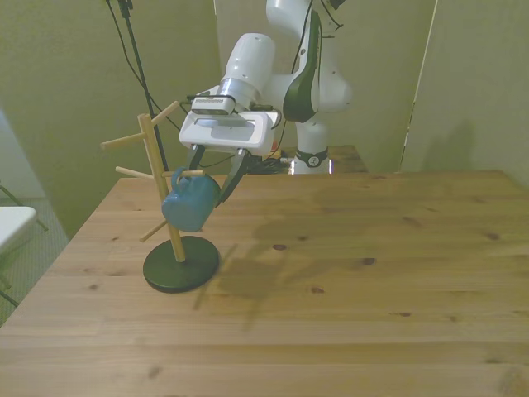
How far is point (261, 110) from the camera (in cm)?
60.2
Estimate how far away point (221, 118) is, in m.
0.620
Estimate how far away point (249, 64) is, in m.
0.611
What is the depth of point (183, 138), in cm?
64.3
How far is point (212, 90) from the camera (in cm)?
62.4
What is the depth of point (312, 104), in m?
0.680
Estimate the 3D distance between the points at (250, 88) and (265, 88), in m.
0.084
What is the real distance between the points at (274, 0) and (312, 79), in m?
0.209
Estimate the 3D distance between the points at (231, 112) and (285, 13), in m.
0.290
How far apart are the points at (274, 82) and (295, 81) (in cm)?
4.3
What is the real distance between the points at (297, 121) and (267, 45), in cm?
16.0
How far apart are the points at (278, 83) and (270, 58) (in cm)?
5.4
